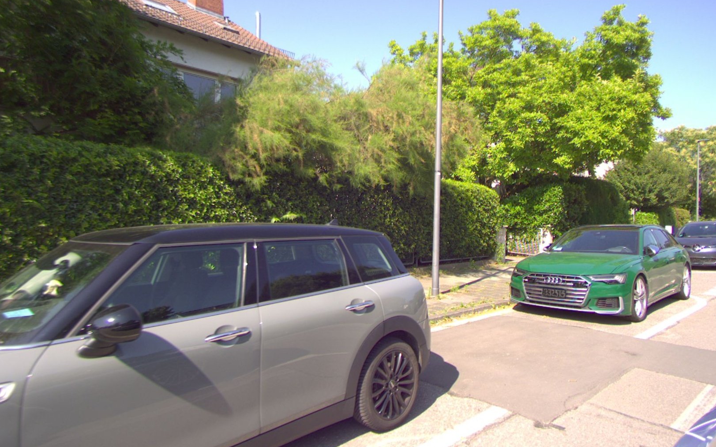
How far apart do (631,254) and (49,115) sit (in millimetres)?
11598

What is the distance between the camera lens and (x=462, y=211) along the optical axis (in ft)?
39.2

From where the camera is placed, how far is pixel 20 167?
214 inches

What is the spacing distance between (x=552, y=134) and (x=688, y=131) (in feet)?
116

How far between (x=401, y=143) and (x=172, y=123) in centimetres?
458

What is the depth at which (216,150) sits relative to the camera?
24.0 ft

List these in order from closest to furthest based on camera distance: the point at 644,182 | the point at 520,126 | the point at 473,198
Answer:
the point at 473,198, the point at 520,126, the point at 644,182

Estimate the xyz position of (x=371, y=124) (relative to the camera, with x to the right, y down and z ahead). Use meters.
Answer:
(0.27, -1.96, 8.96)

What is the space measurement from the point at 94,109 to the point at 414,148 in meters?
7.25

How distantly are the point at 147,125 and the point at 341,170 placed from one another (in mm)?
4534

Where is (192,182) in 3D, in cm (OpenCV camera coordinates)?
(-263, -63, 690)

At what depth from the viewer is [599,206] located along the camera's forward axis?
737 inches

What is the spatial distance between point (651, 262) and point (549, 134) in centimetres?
999

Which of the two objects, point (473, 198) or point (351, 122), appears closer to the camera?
point (351, 122)

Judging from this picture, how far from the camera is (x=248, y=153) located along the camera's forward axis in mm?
7613

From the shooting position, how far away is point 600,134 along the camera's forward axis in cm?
1274

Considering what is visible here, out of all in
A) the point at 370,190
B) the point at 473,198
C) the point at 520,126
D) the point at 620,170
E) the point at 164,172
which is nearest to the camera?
the point at 164,172

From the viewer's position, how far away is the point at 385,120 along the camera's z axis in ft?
27.9

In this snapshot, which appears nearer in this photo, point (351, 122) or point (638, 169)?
point (351, 122)

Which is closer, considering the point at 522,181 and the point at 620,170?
the point at 522,181

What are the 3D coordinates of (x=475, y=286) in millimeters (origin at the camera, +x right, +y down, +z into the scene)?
(2422, 1241, 9098)

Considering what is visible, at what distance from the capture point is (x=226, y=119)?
307 inches

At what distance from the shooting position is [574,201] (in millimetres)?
16341
